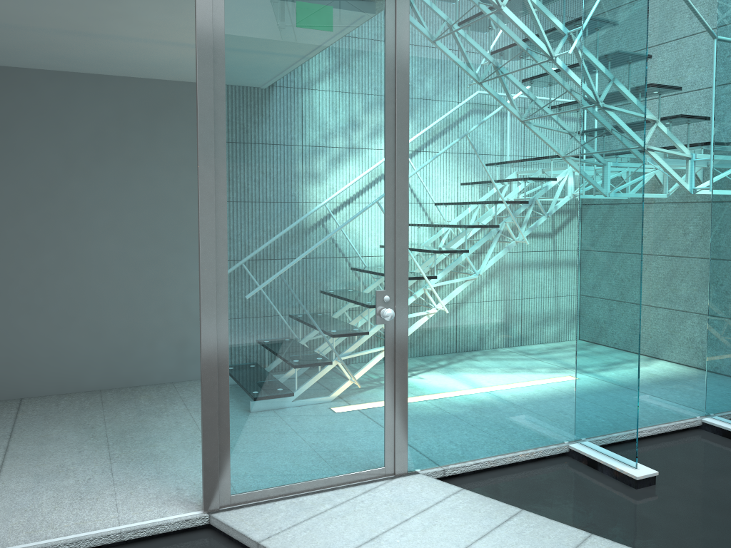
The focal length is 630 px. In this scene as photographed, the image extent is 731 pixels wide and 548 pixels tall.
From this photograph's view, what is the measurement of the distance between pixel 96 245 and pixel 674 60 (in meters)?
3.52

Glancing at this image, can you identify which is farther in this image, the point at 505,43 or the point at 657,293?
the point at 657,293

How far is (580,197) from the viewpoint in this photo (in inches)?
120

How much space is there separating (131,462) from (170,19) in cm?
201

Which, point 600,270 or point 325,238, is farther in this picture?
point 600,270

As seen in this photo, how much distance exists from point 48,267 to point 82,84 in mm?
1150

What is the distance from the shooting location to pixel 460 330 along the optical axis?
282 centimetres

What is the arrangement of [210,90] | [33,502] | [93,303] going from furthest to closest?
[93,303], [33,502], [210,90]

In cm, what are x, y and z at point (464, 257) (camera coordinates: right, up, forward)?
(44, -2, 281)

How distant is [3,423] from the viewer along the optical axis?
3405 mm

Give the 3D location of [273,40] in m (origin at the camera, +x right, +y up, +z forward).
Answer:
(-0.35, 0.80, 2.40)

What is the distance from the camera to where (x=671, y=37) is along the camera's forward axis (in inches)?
128

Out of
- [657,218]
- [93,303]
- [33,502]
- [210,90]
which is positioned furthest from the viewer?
[93,303]

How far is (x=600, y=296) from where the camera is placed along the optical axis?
295 centimetres

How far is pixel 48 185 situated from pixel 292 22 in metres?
2.25

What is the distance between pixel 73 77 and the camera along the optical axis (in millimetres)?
3901

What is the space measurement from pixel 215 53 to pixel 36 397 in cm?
271

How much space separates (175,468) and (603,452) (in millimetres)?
1957

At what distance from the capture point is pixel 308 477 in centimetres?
255

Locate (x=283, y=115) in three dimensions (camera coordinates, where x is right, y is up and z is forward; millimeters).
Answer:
(-317, 524, 2432)

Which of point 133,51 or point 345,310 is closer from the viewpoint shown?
point 345,310

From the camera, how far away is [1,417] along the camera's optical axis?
350 cm

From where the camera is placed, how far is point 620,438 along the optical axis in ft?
9.38
